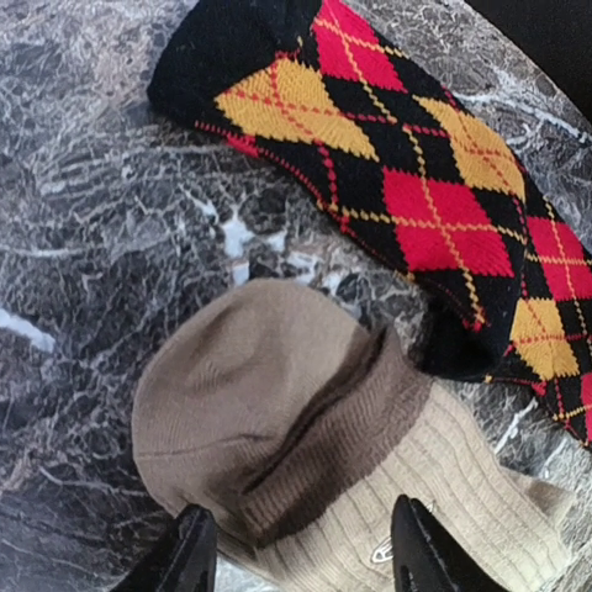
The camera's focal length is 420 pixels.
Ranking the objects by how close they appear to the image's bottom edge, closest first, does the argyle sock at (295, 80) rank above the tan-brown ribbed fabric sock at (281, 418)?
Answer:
no
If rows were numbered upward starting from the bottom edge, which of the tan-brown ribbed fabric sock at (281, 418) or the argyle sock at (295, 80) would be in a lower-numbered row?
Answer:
the tan-brown ribbed fabric sock
